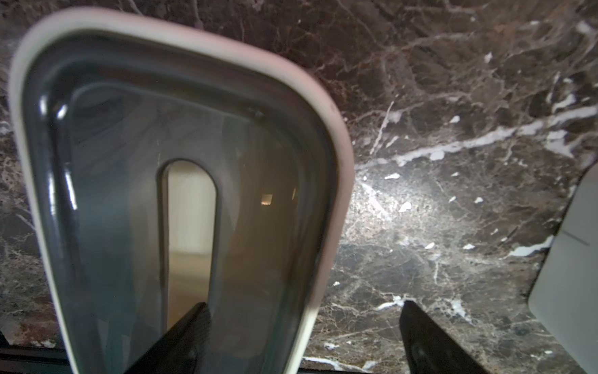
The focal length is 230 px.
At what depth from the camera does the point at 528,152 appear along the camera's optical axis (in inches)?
5.16

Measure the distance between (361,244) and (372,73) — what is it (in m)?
0.104

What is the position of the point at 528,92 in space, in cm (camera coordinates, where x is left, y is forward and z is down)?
(-12.4, 12.0, -4.8)

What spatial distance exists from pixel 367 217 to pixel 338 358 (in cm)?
13.8

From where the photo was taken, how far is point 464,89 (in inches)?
4.83

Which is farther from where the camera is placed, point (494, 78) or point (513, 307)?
point (513, 307)

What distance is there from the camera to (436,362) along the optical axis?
0.071 meters

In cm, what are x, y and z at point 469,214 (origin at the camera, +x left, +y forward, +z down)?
(-11.2, 14.8, 1.7)

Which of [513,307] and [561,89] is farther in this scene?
[513,307]

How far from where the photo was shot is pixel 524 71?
0.117 metres

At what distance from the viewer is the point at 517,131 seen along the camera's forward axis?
128 mm

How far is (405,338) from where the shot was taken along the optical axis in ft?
0.299

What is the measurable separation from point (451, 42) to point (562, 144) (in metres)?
0.088

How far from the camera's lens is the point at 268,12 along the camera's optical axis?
0.118 meters

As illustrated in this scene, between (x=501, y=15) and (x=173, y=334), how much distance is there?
192 mm

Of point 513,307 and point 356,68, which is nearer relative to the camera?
point 356,68

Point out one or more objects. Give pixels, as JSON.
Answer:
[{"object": "cream tissue box", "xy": [180, 92]}]

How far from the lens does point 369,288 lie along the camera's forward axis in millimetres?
177
